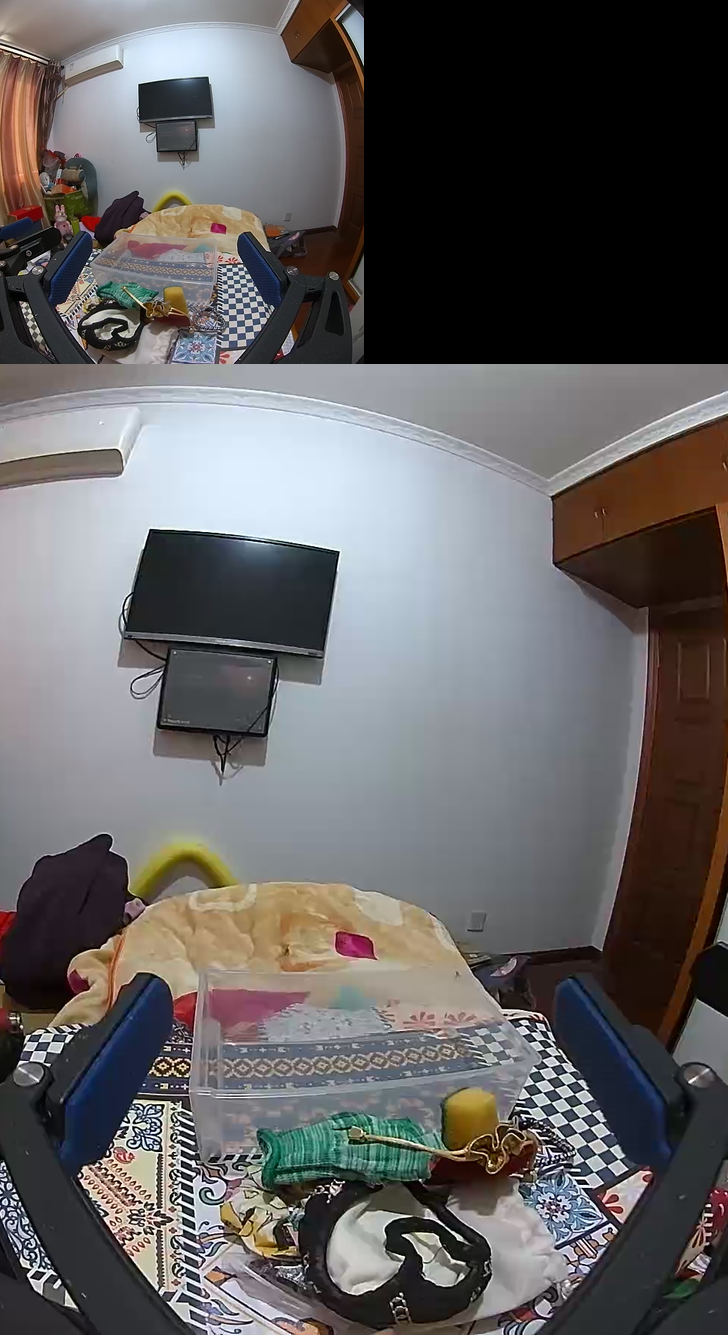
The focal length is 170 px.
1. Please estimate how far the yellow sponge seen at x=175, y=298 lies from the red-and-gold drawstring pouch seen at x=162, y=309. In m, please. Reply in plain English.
That's roughly 0.05 m.
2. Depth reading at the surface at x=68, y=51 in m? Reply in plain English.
Close to 1.46 m.
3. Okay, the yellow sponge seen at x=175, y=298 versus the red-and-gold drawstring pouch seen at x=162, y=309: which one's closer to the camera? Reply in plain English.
The red-and-gold drawstring pouch, by the look of it.
